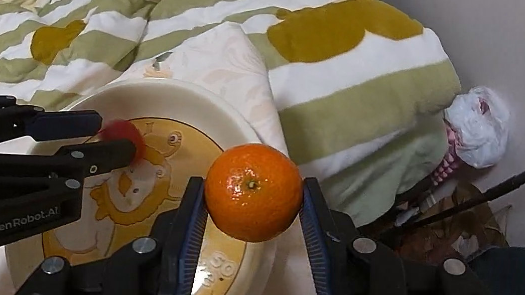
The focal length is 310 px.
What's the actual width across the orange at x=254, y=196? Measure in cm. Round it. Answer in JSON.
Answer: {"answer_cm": 3}
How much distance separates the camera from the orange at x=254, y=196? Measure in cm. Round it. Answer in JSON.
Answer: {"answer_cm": 10}
